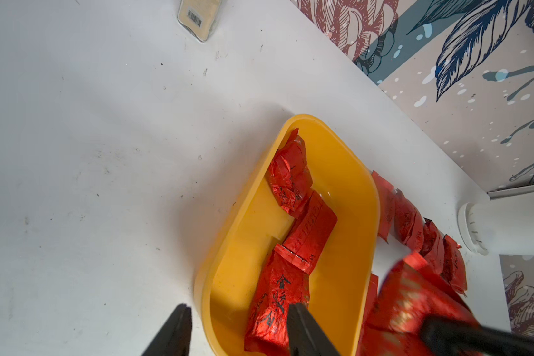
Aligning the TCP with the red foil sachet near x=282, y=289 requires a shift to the right.
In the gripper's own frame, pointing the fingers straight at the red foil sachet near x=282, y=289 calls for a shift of 4.2 centimeters to the right and 9.7 centimeters down.
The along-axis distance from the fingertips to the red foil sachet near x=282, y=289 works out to 9.2 centimeters.
